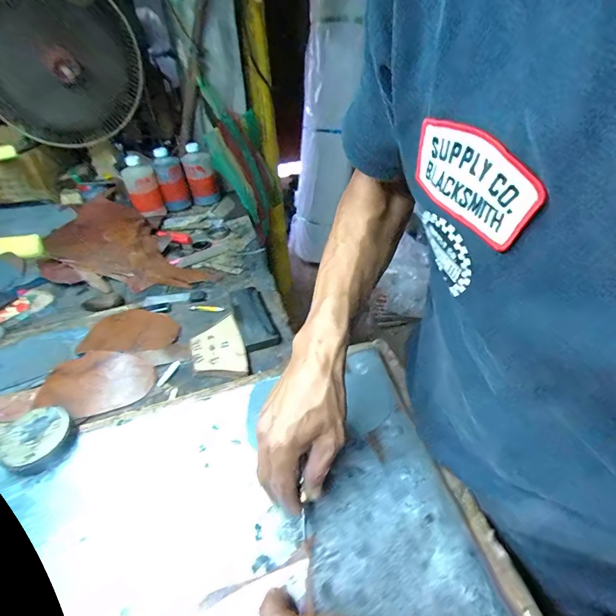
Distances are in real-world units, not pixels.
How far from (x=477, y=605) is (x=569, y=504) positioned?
0.136m

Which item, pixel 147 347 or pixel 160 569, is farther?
pixel 147 347

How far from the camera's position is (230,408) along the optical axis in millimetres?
453

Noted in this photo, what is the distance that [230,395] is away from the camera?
1.533 ft

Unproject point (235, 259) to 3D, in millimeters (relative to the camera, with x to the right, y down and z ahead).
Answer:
(-156, -104, 801)

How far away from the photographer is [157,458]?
1.386 feet

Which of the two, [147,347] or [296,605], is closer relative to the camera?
[296,605]

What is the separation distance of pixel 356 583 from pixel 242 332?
353mm

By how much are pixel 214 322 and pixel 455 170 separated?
48.2 centimetres

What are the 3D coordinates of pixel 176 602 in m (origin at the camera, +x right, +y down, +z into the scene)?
(-0.113, 0.252, 0.319)

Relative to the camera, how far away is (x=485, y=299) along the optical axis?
215 millimetres

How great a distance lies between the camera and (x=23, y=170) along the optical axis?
0.916 meters

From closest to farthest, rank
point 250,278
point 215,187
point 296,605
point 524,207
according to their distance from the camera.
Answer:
point 524,207
point 296,605
point 250,278
point 215,187

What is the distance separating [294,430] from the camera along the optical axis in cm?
30.1

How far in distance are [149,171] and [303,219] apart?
4.530ft

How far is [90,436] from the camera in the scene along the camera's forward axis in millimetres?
452

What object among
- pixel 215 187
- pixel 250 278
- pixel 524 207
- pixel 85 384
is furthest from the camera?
pixel 215 187

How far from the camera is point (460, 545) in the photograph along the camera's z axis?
32.1 cm

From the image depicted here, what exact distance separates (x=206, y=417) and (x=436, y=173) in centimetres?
36.9

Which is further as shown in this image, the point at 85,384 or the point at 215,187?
the point at 215,187

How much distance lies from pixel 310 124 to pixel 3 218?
4.600ft

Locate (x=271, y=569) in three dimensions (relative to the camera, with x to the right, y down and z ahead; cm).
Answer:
(-3.2, 23.0, 32.7)

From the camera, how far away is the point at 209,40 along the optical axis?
883 mm
